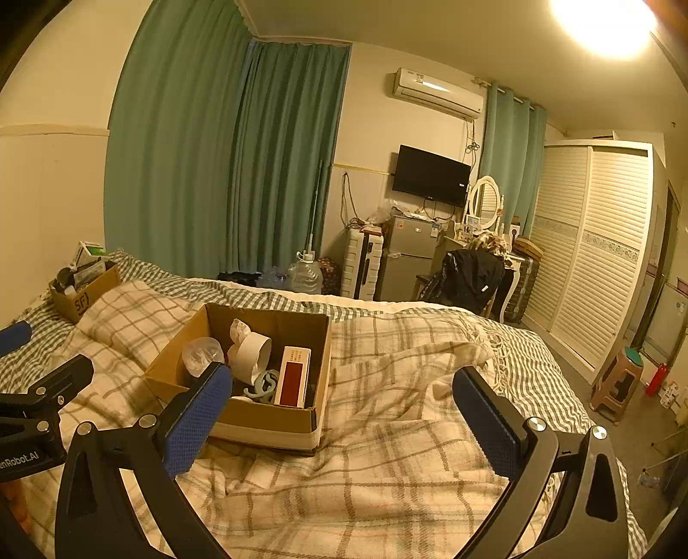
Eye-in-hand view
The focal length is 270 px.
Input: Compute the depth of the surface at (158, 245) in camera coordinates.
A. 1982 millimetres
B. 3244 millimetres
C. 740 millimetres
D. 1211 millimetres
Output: D
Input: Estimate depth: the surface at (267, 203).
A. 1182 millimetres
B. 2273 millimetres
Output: B
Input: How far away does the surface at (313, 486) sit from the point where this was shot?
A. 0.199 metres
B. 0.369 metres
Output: A
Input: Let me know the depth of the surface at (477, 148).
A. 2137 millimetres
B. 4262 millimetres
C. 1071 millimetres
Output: A
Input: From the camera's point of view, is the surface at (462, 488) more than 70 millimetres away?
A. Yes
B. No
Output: A
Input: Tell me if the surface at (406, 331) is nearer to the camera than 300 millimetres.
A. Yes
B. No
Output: B
